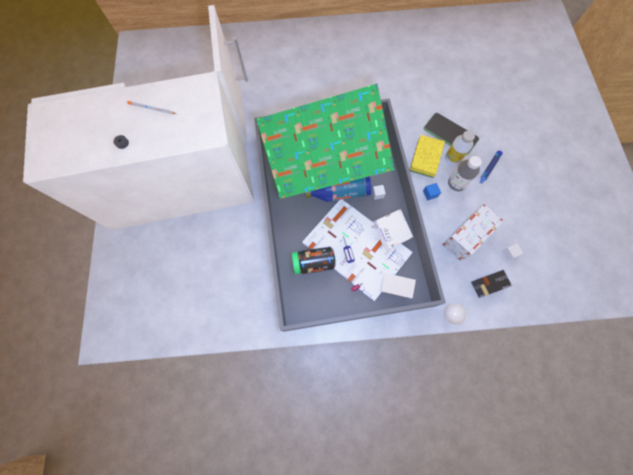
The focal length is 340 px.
- camera-to-screwdriver at (348, 252) distance (m): 0.883
- depth to the surface at (376, 181) (m): 0.982
- the box at (472, 233) z distance from camera (m): 0.854
- the surface at (507, 231) depth (m): 0.934
- camera proximity the surface at (417, 346) vs the cube at (512, 252): cube at (512, 252)
- camera range to the block at (431, 191) (m): 0.937
